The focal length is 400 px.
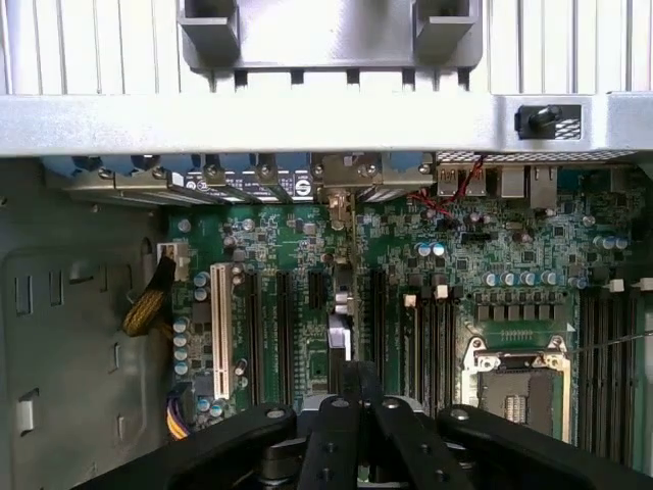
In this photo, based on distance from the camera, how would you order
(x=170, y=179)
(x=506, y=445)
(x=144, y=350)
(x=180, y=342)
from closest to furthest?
(x=506, y=445)
(x=170, y=179)
(x=144, y=350)
(x=180, y=342)

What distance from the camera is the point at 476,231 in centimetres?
26.6

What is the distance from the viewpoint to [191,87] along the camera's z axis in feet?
0.908

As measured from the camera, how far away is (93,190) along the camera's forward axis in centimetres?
15.5

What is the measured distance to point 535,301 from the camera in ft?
0.885

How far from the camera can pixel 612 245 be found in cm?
27.0

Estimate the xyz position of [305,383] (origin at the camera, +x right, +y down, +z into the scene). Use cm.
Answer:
(-1.4, 9.0, 26.9)

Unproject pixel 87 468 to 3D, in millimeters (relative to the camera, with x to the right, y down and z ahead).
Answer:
(-107, 98, 179)

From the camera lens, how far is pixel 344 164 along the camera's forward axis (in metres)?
0.153

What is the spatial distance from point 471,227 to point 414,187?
0.115m

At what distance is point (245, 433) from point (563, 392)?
263 mm

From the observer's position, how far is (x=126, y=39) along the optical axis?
0.898ft

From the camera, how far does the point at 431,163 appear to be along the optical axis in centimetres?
15.6

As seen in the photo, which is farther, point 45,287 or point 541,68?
point 541,68

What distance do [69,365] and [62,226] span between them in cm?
5.9

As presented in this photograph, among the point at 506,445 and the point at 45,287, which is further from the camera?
the point at 45,287

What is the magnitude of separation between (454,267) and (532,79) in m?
0.149
